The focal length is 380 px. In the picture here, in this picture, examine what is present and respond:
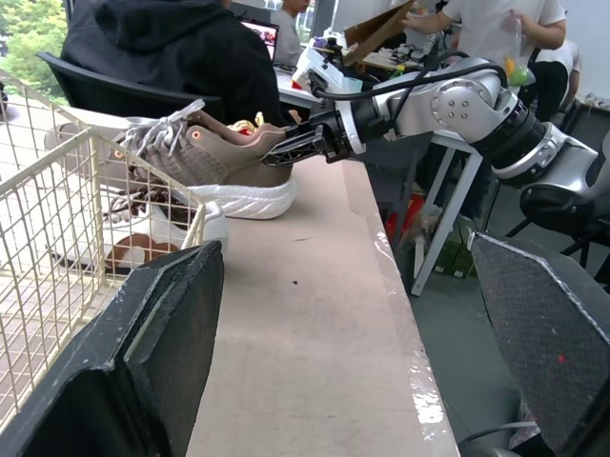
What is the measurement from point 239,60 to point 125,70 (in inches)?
9.25

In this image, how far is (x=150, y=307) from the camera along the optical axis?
0.066 meters

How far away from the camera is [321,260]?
389 millimetres

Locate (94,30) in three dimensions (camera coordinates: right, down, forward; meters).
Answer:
(-0.451, -0.410, 0.772)

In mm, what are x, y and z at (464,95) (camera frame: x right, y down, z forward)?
(139, -118, 335)

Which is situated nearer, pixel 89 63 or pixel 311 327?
pixel 311 327

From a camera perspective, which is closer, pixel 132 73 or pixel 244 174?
pixel 244 174

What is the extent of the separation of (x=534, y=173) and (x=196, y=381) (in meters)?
0.386

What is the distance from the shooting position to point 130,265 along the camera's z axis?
0.299 m

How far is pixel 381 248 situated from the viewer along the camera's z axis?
0.431 m

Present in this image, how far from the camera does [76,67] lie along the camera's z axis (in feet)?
2.355

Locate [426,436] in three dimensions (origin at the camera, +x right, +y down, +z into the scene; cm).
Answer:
(7.5, 13.6, 24.0)

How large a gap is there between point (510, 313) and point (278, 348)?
22.0cm

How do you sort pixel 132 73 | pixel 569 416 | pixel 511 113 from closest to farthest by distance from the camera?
pixel 569 416 < pixel 511 113 < pixel 132 73

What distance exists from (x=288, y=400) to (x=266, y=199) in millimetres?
228

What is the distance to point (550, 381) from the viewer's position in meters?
0.070

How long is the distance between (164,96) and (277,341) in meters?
0.598

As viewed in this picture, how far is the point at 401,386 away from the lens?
271 mm

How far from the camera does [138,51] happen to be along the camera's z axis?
0.760 metres

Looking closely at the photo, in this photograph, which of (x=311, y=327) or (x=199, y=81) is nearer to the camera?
(x=311, y=327)

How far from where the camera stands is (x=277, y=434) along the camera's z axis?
0.224 meters

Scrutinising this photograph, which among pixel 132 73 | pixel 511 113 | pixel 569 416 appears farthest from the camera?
pixel 132 73

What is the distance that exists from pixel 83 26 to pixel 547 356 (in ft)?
3.262
